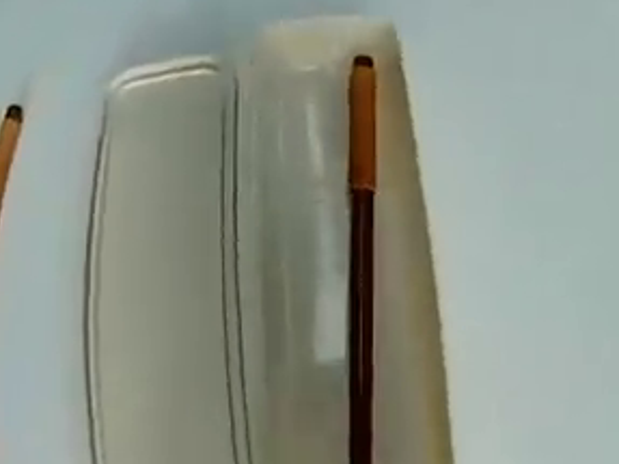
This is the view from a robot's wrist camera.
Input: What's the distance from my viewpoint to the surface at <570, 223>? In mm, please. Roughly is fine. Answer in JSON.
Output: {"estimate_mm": 153}
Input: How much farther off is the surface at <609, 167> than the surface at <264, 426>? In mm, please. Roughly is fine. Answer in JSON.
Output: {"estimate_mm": 32}
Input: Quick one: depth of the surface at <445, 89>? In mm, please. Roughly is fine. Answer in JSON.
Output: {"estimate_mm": 172}
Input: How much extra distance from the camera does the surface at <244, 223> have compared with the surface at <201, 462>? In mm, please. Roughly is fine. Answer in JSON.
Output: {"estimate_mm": 25}
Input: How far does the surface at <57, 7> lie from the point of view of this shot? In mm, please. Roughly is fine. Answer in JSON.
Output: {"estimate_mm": 202}
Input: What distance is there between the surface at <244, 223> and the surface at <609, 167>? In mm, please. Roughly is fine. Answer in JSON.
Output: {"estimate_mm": 148}
